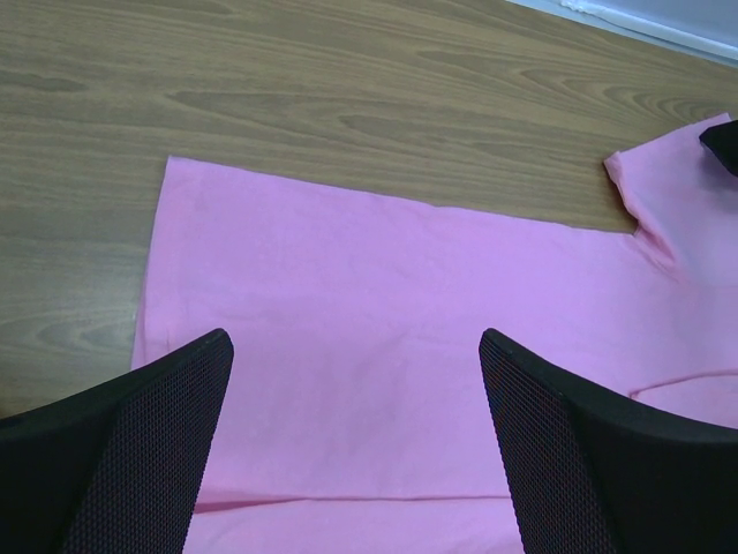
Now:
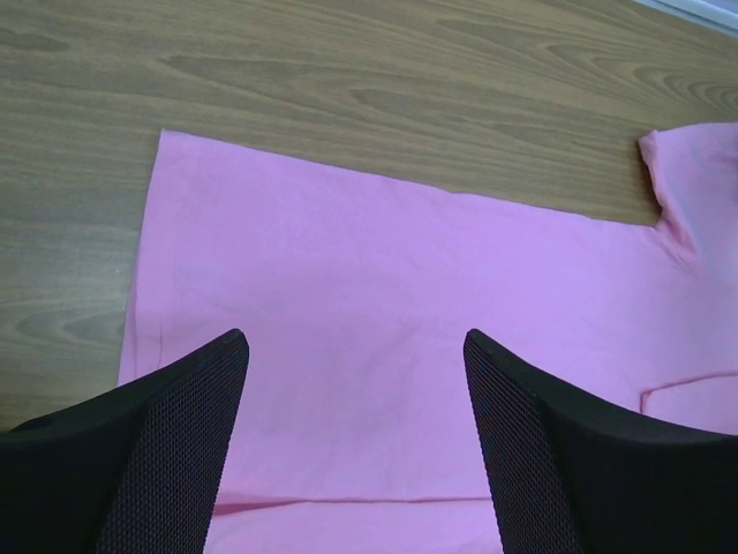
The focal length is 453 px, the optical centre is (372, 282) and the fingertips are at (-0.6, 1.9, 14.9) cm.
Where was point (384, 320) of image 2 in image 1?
[375, 325]
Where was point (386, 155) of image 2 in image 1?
[374, 173]
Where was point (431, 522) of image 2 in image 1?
[429, 520]
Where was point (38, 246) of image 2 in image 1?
[58, 263]
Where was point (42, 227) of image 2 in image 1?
[61, 246]
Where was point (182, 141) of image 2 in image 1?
[186, 166]
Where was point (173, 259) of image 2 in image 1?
[179, 272]
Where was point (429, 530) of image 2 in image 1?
[427, 528]
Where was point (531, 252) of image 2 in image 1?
[514, 260]
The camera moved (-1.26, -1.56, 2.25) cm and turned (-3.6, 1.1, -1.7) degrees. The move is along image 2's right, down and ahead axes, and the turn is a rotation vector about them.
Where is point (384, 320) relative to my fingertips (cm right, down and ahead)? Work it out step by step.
In image 1: (375, 325)
Lens distortion: small
With the camera's turn undone = (375, 325) rotated by (3.6, -1.1, 1.7) degrees = (365, 296)
Shift in y = 296 − 320 = -24 px
Pixels from centre = 296 − 282 = 14 px
Depth = (focal length × move down − pixels from centre × move ahead) / shift = (453 × (-1.56) − 14 × 2.25) / (-24) = (-706.68 − 31.5) / (-24) = -738.18 / (-24) = 30.8 cm
Right of the camera = (x − centre x) × depth / focal length = (384 − 372) × 30.8 / 453 = 0.8 cm
Down from the camera = (y − centre y) × depth / focal length = (320 − 282) × 30.8 / 453 = 2.6 cm
Offset = (right, down, depth) − fingertips = (0.8, 2.6, 30.8) − (-0.6, 1.9, 14.9) = (1.4, 0.7, 15.9) cm
Would the fingertips close on that exact spot? no
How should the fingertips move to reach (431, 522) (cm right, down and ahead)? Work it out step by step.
In image 1: (429, 520)
Lens distortion: small
With the camera's turn undone = (429, 520) rotated by (3.6, -1.1, 1.7) degrees = (412, 486)
Shift in y = 486 − 522 = -36 px
Pixels from centre = 486 − 282 = 204 px
Depth = (focal length × move down − pixels from centre × move ahead) / shift = (453 × (-1.56) − 204 × 2.25) / (-36) = (-706.68 − 459) / (-36) = -1165.68 / (-36) = 32.4 cm
Right of the camera ≈ 4.3 cm
Down from the camera ≈ 17.3 cm
Offset = (right, down, depth) − fingertips = (4.3, 17.3, 32.4) − (-0.6, 1.9, 14.9) = (4.9, 15.4, 17.5) cm
Would the fingertips close on that exact spot? no
